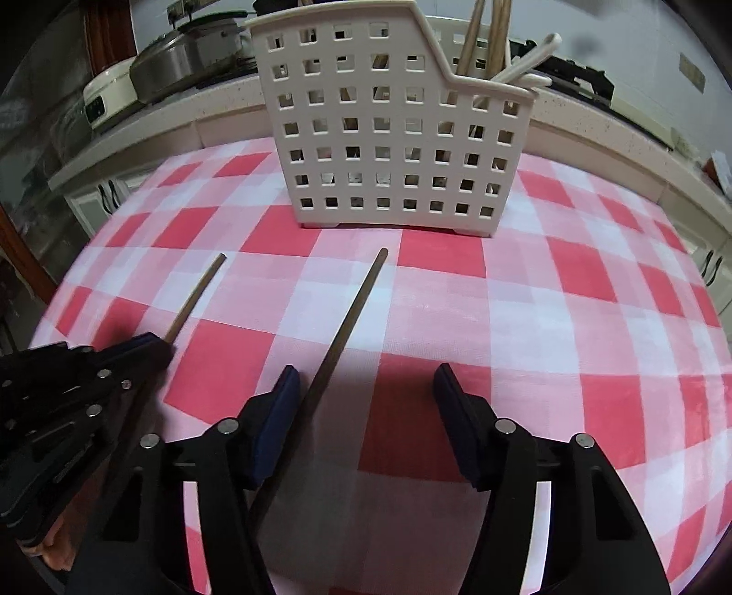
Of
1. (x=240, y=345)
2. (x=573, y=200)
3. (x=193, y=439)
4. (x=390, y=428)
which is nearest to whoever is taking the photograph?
(x=193, y=439)

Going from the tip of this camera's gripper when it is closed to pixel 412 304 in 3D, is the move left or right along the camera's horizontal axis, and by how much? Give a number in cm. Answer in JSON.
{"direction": "right", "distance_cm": 2.3}

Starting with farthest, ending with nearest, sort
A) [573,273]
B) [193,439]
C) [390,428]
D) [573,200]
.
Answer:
1. [573,200]
2. [573,273]
3. [390,428]
4. [193,439]

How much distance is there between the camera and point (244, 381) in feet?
0.427

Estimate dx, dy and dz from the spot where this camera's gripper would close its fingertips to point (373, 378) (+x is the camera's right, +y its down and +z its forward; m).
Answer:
(0.002, -0.001, 0.000)

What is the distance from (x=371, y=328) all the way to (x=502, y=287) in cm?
8.4

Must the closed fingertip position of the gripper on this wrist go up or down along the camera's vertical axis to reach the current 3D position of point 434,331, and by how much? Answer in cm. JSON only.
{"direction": "up", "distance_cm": 2.2}

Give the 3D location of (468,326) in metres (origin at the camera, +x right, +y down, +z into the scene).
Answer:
(0.054, 0.013, 0.144)

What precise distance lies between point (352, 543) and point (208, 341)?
130 millimetres

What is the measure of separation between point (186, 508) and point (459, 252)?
217mm

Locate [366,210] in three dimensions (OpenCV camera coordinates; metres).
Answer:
(0.000, -0.060, 0.178)

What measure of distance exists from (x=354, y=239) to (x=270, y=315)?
0.075 m

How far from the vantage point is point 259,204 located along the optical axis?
22.3 centimetres

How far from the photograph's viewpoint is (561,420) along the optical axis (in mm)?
108

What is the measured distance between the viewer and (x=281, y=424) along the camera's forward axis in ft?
0.308

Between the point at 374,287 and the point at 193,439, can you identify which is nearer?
the point at 193,439

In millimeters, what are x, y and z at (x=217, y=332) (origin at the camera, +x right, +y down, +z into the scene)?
(-87, 17, 148)

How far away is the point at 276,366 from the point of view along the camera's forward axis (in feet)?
0.442

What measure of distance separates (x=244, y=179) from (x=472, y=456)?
30.1 centimetres

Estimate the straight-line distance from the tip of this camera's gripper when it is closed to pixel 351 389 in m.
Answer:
0.010

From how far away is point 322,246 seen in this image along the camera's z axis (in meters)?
0.185

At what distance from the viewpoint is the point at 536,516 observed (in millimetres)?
82

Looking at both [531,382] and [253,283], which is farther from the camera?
[253,283]

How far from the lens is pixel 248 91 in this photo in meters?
0.251

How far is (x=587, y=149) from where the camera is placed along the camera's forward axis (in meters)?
0.234

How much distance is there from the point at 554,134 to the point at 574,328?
257 mm
